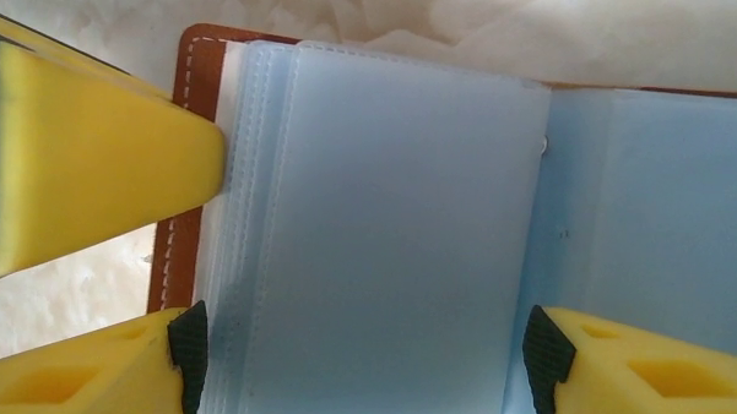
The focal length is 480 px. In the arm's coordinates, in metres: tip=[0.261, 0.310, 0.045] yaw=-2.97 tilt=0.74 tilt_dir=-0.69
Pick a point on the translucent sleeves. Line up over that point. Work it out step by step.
Translucent sleeves: pixel (386, 218)
Where the gripper would land: (368, 330)
Gap right in the image ≈ 0.004 m
Gap up in the image ≈ 0.022 m
Image right, in the arm's axes = (cos(yaw), sin(yaw)) = (cos(-2.97), sin(-2.97)) = (-0.985, -0.171)
Image up, in the arm's axes = (-sin(yaw), cos(yaw)) = (0.171, -0.985)
Move = gap right · image right + gap up · image up = 0.004 · (-0.985, -0.171) + 0.022 · (0.171, -0.985) = (0.000, -0.022) m
New position = tip + move = (0.261, 0.310) + (0.000, -0.022) = (0.261, 0.288) m
Length of the move = √(0.000² + (-0.022)²) = 0.022 m
Lined up before the move (within 0.02 m)? 0.022 ≥ 0.02, so no
